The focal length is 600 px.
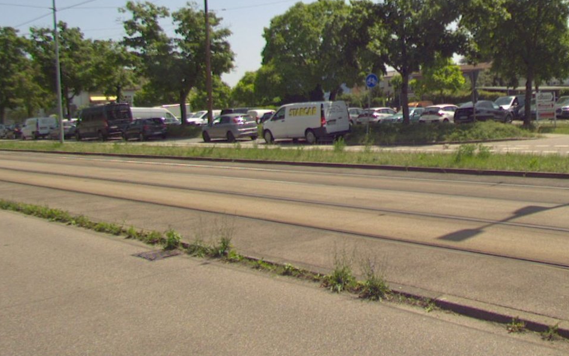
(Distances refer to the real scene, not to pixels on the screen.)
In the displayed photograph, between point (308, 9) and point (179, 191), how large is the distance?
56.1 meters

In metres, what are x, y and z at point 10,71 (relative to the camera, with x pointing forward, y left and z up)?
(72.51, 30.46, 11.91)

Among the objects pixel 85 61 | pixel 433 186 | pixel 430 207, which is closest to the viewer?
pixel 430 207

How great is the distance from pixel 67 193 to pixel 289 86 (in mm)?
48798

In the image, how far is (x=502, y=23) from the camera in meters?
25.2

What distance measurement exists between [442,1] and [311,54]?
38.8 meters

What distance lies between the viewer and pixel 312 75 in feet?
228

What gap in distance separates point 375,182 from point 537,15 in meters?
21.9

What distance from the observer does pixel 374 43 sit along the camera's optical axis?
30788 mm

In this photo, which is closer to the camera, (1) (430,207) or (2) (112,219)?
(1) (430,207)

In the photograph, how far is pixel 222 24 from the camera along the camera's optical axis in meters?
44.8

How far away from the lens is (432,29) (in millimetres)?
25385

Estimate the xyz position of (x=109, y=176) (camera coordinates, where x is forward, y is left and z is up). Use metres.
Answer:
(18.35, 4.93, 0.10)

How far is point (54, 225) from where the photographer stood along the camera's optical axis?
10260 millimetres

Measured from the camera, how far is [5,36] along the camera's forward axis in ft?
237

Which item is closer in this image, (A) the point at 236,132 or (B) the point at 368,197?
(B) the point at 368,197

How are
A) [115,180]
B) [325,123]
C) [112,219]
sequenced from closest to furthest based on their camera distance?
1. [112,219]
2. [115,180]
3. [325,123]

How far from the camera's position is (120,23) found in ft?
141

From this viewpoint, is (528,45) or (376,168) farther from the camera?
(528,45)

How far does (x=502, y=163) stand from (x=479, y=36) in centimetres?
1872

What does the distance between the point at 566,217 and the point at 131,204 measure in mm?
7990

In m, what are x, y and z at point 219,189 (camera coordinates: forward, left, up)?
(13.21, 1.33, -0.23)

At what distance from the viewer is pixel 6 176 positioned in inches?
822
